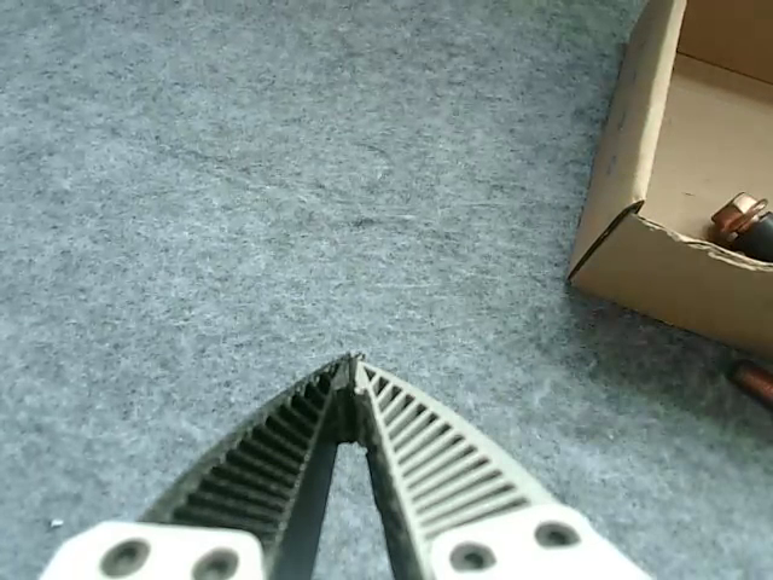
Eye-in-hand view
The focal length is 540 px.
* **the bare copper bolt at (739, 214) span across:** 0.012 meters
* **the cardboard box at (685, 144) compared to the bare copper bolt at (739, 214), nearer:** The bare copper bolt
